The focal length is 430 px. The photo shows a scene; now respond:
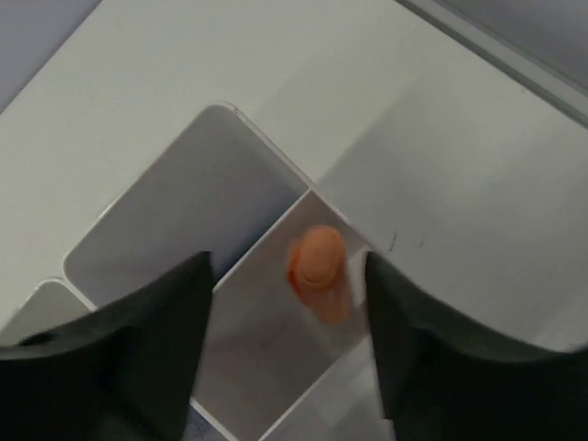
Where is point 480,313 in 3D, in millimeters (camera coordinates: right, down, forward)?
(103, 51, 237)

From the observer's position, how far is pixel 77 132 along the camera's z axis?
381 mm

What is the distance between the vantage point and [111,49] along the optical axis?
0.39 m

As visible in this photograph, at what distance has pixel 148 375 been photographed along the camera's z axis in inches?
3.58

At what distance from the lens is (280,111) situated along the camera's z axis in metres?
0.31

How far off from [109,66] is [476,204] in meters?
0.33

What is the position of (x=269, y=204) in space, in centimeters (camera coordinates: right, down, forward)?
(-1.3, -0.9, 24.2)

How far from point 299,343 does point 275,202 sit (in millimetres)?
85

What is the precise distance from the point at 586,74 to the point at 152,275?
0.27 m

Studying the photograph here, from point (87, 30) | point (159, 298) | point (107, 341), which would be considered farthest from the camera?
point (87, 30)

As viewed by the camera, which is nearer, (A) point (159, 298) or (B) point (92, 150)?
(A) point (159, 298)

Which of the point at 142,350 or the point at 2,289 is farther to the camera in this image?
the point at 2,289

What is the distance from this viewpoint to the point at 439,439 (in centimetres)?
6.6

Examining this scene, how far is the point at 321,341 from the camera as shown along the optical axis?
9.97 inches

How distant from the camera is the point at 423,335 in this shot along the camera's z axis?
0.261 feet

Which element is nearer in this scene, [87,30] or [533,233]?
[533,233]

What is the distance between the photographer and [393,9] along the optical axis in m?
0.30

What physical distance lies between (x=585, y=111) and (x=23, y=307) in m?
0.30

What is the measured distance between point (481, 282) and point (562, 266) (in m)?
0.04

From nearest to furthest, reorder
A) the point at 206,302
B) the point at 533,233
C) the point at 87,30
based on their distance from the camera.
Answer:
the point at 206,302
the point at 533,233
the point at 87,30

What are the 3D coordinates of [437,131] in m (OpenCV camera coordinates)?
(0.090, -0.056, 0.267)

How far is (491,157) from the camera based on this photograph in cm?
25.2

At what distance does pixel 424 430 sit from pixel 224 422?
0.12 metres
